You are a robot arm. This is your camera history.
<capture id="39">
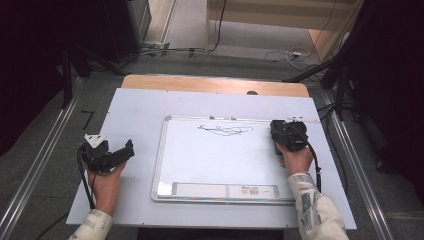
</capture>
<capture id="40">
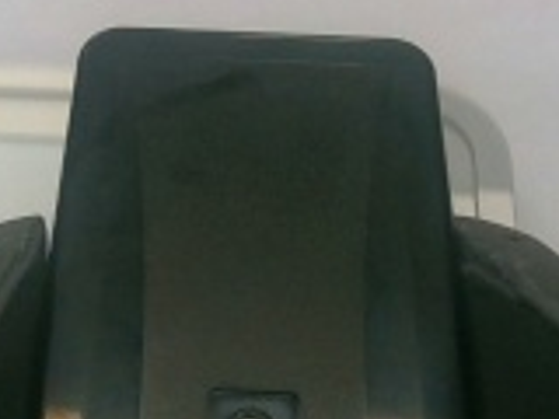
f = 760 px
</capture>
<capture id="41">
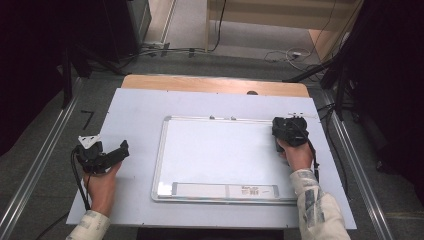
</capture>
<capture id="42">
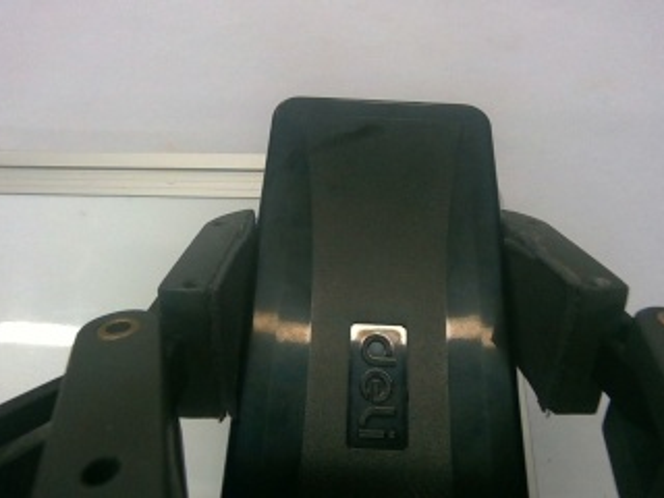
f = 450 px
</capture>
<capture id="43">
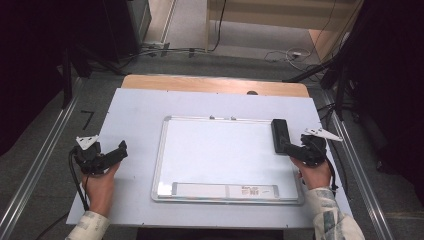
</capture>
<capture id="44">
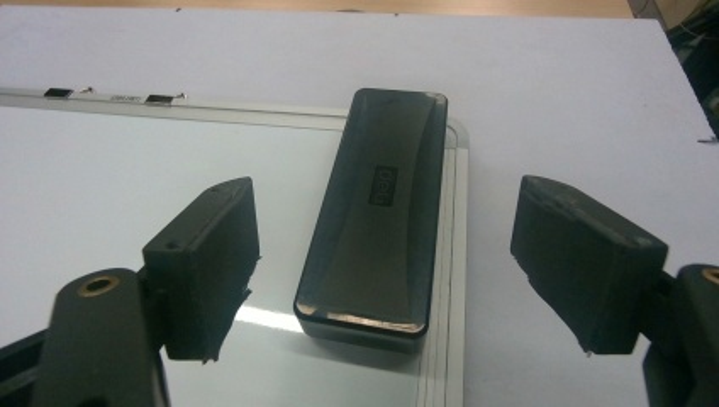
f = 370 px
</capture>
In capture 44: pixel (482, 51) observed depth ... 27.2 centimetres
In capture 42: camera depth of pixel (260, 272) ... 8.2 centimetres
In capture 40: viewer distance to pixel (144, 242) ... 8.3 centimetres
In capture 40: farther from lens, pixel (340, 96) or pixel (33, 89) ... Pixel (33, 89)
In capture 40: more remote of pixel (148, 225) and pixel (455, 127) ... Pixel (455, 127)
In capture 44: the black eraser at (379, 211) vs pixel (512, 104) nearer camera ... The black eraser at (379, 211)
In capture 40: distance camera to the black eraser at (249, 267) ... 8.3 centimetres
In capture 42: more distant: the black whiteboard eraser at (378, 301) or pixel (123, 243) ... Pixel (123, 243)
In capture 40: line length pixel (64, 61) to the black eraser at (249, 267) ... 11.0 centimetres
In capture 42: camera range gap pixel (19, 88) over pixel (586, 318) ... 12.7 centimetres
